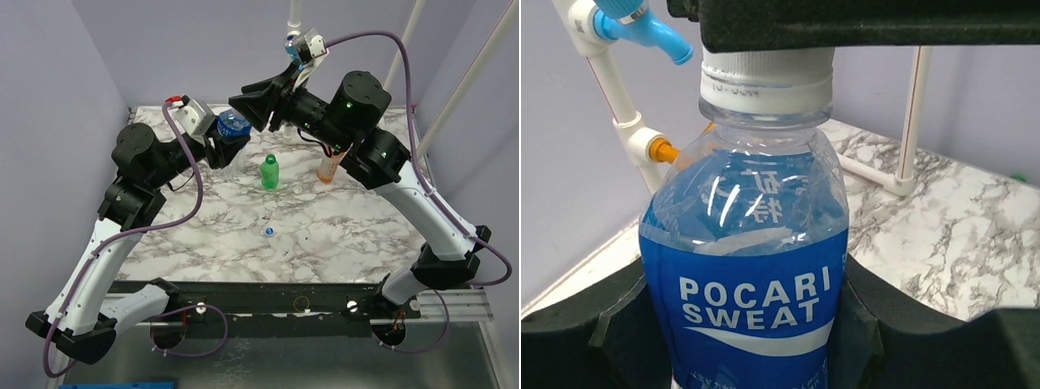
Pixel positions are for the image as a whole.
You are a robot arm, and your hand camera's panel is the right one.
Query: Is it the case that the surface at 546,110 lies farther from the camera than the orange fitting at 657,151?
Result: Yes
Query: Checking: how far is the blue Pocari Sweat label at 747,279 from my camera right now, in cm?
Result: Approximately 8.8cm
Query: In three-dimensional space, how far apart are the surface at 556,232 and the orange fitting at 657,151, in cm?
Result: Approximately 35.1cm
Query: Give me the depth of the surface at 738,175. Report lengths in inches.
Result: Approximately 3.6in
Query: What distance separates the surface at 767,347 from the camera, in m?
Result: Approximately 0.097m
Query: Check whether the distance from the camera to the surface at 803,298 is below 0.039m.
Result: No
